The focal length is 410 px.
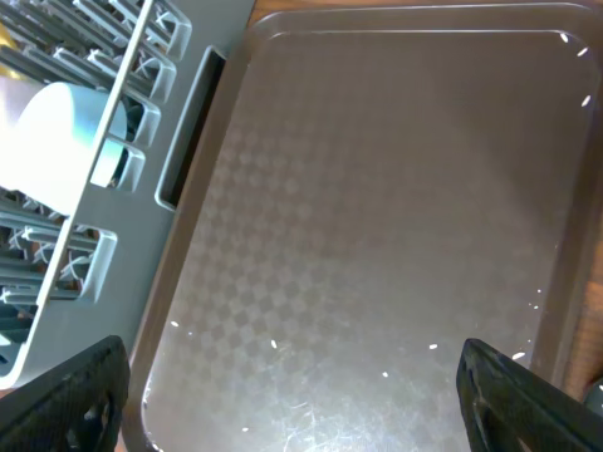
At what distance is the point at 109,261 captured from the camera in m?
0.324

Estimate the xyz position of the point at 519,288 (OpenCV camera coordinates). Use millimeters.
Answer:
(132, 38, 251)

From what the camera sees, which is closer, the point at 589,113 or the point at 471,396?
the point at 471,396

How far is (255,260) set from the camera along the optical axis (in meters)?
0.331

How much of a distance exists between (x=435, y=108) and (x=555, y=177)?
91 mm

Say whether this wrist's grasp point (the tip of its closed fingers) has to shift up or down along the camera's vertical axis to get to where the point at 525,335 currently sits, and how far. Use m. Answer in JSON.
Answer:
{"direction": "down", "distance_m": 0.031}

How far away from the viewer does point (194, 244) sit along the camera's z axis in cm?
35.9

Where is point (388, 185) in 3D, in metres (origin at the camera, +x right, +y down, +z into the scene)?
(0.063, -0.030, 0.298)

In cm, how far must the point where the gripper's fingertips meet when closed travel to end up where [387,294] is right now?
19.8

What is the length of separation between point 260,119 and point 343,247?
5.49 inches

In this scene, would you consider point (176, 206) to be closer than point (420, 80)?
No

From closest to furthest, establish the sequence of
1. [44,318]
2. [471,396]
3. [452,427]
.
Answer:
1. [471,396]
2. [452,427]
3. [44,318]

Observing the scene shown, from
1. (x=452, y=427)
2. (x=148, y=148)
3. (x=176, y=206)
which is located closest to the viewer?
(x=452, y=427)

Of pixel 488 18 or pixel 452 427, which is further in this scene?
pixel 488 18

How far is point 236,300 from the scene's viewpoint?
330mm

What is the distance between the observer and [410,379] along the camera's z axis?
26.6 cm

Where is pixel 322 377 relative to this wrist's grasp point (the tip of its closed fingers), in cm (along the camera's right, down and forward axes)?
(1.8, 7.3, 19.5)

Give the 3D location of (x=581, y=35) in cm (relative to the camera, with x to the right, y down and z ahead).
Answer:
(17.9, -12.2, 26.4)

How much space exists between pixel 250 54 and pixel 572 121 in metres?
0.264

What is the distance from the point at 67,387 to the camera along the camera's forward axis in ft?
0.231

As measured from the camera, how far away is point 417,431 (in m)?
0.258

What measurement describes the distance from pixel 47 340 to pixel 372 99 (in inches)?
12.03

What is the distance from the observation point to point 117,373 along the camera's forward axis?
9.0 centimetres

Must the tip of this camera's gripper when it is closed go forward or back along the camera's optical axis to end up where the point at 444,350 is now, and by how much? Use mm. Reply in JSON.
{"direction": "forward", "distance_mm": 166}

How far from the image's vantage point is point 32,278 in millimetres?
391

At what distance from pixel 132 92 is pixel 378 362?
0.880 ft

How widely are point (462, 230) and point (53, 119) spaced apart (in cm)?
32.0
